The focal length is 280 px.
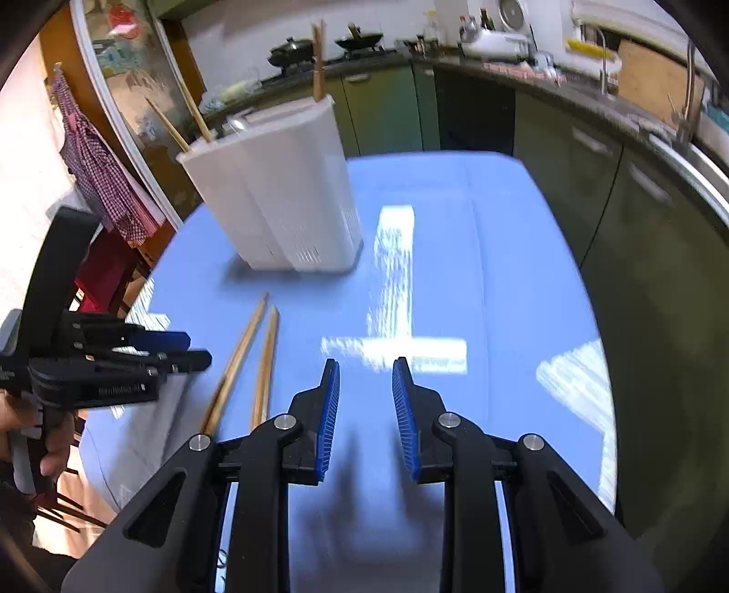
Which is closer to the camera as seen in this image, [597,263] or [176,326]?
[176,326]

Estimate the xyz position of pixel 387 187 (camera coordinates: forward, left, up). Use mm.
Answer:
(366, -36, 157)

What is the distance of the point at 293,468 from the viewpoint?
64mm

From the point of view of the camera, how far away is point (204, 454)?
62 millimetres

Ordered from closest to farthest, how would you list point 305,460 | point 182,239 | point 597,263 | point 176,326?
point 305,460
point 176,326
point 182,239
point 597,263

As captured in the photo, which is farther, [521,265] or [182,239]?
[182,239]

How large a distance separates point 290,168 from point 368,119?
152.8 cm

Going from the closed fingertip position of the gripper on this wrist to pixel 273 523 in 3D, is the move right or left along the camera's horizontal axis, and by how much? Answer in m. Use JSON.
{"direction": "left", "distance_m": 0.020}

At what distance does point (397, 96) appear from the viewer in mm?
1277

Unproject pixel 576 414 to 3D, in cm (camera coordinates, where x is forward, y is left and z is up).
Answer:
(15.1, -16.0, -8.5)

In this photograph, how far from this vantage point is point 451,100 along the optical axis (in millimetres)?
960

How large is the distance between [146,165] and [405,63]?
4.572 ft

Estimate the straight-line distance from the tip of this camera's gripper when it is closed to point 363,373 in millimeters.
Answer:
87

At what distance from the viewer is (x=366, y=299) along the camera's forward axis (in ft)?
0.842

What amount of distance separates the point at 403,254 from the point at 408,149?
161.4 centimetres

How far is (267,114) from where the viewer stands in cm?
20.3

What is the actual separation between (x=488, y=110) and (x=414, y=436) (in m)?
1.071

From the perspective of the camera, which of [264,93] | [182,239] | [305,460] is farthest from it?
[264,93]

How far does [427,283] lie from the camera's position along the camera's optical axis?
0.254 m

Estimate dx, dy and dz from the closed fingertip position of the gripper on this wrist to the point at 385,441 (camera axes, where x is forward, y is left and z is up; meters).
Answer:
(0.049, -0.015, -0.061)

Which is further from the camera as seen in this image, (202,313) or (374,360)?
(202,313)

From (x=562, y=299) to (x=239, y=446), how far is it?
26.6cm

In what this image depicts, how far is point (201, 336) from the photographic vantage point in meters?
0.271

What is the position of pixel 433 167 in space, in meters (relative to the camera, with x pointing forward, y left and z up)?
(0.379, -0.107, 0.200)

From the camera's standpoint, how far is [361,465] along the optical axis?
0.171m

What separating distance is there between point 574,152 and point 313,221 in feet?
2.237

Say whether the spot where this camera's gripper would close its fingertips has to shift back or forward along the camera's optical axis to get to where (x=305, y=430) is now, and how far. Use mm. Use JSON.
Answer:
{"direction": "back", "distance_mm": 50}
